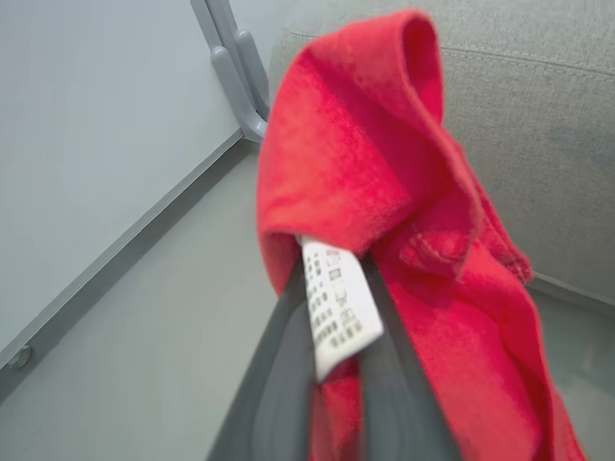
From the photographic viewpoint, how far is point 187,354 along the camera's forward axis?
490 millimetres

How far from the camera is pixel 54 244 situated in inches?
19.38

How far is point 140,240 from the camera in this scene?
0.649m

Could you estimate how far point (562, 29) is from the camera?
0.728 feet

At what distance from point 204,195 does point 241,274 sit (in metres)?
0.235

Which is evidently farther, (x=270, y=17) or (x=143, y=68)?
(x=270, y=17)

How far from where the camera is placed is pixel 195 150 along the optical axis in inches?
25.26

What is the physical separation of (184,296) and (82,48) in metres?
0.395

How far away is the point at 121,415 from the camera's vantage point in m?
0.451

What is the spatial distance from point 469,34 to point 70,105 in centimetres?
50.8

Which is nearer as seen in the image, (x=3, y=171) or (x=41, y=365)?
(x=3, y=171)

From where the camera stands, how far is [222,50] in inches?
23.29

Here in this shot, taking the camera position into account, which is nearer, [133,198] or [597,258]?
[597,258]

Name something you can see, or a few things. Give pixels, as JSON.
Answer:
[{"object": "white label", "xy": [339, 301]}]

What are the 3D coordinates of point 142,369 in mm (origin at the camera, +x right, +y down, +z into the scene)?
(-259, 219, 487)

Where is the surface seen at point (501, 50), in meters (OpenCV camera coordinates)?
(0.156, -0.145, 0.240)

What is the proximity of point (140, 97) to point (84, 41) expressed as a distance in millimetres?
103

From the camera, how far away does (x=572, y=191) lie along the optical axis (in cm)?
24.6
